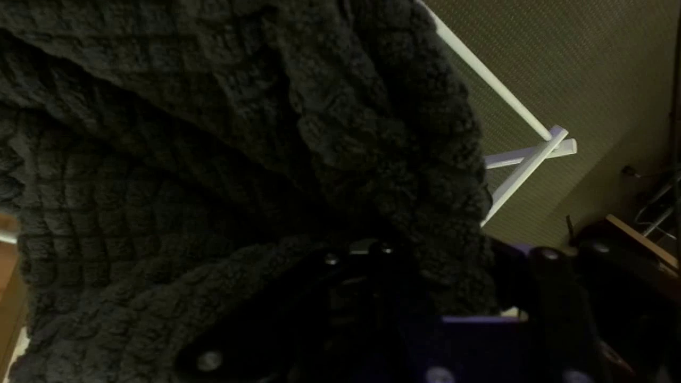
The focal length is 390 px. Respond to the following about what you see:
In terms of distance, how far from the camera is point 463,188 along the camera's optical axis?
14.4 centimetres

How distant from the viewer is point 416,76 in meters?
0.146

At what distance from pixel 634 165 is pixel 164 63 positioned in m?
2.944

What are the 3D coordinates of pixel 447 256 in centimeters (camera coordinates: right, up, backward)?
(3.8, -2.3, -14.1)

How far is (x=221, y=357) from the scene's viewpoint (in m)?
0.082

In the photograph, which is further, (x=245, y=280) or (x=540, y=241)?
(x=540, y=241)

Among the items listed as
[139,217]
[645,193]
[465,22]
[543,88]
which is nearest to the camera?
[139,217]

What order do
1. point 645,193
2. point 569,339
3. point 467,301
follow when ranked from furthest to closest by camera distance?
point 645,193 > point 467,301 > point 569,339

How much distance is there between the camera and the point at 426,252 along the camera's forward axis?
0.143m

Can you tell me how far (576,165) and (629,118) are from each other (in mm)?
357

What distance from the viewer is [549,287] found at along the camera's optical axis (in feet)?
0.327

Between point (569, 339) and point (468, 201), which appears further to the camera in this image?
point (468, 201)

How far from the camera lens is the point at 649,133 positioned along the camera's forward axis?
2.296 metres

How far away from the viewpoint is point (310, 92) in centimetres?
14.5

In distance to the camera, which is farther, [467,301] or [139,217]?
[139,217]

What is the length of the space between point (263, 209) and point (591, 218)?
2.934 meters

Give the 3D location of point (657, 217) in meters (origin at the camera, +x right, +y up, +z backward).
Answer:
(2.211, -0.178, -2.753)

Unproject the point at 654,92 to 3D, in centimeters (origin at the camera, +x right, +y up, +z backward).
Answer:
(167.6, 54.0, -210.4)

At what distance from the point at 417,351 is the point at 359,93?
0.321ft

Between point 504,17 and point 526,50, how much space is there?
0.686 ft

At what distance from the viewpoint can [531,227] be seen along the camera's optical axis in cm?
241.4

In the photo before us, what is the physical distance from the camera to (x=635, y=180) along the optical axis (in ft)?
8.263

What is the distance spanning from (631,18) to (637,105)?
21.77 inches
